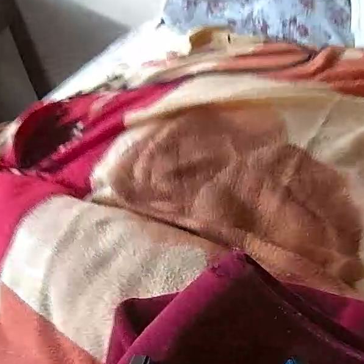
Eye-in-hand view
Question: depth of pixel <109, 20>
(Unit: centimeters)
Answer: 132.2

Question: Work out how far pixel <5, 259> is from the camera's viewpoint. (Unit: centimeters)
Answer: 24.5

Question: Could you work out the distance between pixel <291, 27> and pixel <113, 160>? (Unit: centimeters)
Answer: 50.0

